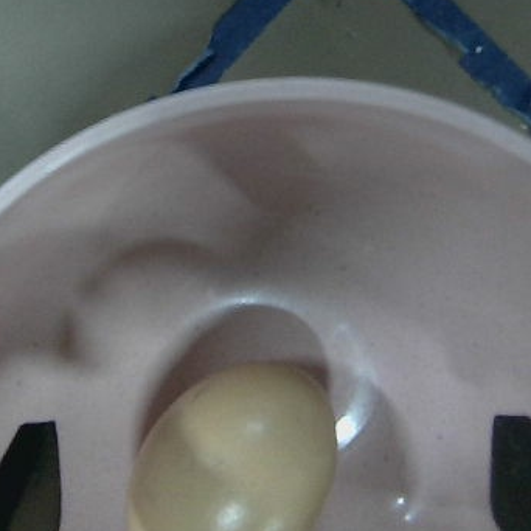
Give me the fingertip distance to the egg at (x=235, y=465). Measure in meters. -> 0.009 m
